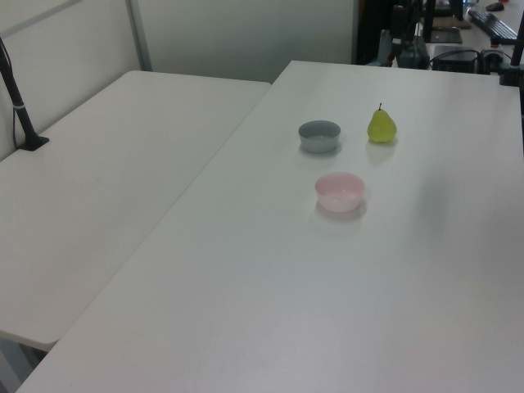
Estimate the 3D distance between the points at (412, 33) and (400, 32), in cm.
12.4
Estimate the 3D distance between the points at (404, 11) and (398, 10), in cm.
1.2
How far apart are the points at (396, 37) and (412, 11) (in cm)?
6.3
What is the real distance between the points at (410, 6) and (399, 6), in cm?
2.6
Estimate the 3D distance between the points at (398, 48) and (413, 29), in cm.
10.1
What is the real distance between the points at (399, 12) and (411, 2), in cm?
4.9
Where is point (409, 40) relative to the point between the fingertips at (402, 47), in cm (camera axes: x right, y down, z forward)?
2.4, -2.3, 2.8
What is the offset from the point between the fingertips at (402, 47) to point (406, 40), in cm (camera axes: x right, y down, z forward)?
1.8, -2.4, 3.1
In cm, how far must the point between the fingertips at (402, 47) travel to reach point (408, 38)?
4.4
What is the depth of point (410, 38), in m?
1.130
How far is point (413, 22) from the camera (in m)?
1.108
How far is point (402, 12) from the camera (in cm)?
99.9
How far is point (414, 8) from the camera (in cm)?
103.1
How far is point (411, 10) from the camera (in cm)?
103.3
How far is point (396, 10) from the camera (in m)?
1.003
